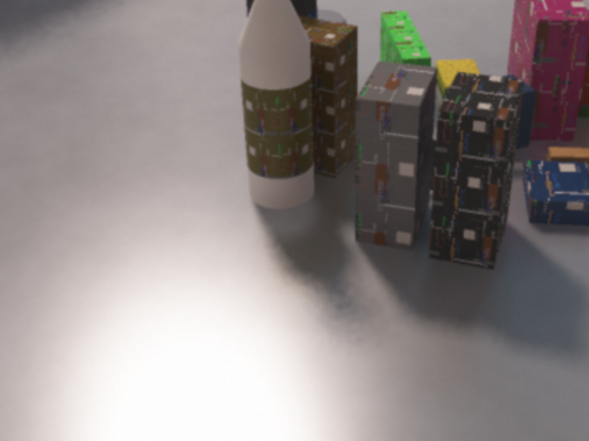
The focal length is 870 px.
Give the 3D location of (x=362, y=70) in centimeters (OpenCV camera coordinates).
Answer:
(10.1, -22.3, 128.3)

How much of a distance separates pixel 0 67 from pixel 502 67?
756 mm

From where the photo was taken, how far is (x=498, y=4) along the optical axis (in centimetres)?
148.2

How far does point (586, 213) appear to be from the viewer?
93.1 centimetres

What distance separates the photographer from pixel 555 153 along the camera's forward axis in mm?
1004

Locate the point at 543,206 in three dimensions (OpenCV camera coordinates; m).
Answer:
(0.270, -0.015, 0.934)

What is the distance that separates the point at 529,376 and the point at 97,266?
0.448 metres

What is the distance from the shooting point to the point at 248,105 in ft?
3.053

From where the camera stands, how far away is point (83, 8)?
1522 millimetres

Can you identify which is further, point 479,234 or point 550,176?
point 550,176

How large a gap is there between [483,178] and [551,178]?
17.4cm

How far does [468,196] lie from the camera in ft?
2.773

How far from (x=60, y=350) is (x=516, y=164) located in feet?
1.854

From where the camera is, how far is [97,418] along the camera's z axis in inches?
29.23

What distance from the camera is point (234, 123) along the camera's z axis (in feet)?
3.808
